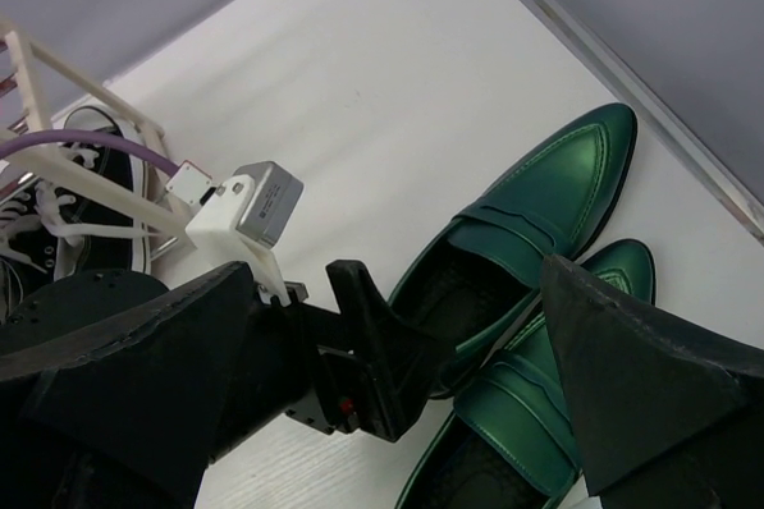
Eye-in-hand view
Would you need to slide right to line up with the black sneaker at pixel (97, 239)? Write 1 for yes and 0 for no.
0

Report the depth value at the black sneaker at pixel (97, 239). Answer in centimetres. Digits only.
48.0

